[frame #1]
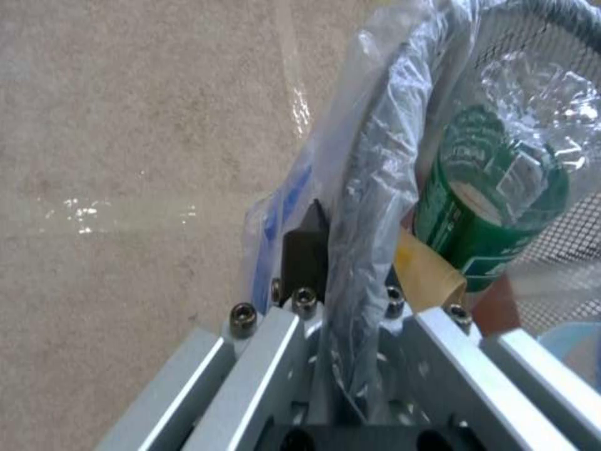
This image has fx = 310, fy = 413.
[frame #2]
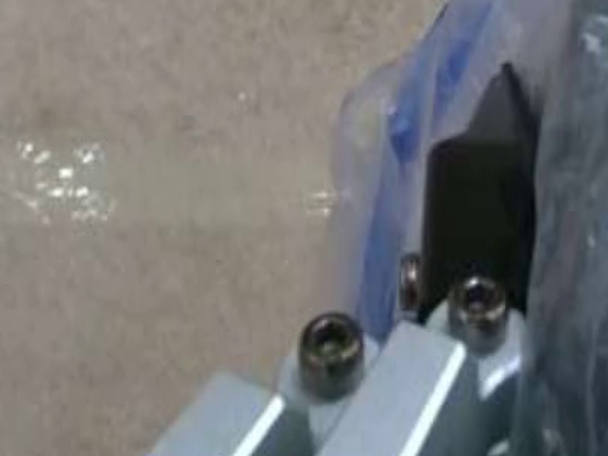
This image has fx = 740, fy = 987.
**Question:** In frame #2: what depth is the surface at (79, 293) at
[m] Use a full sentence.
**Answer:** From the lens, the surface at (79, 293) is about 0.49 m away.

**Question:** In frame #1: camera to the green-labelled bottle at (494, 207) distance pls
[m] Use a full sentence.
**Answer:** The green-labelled bottle at (494, 207) has a depth from the camera of 0.14 m.

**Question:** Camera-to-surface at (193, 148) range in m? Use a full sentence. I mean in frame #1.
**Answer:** From the lens, the surface at (193, 148) is about 0.52 m away.

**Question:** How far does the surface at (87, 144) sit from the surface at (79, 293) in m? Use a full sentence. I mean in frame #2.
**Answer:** The real-world distance between the surface at (79, 293) and the surface at (87, 144) is approximately 0.08 m.

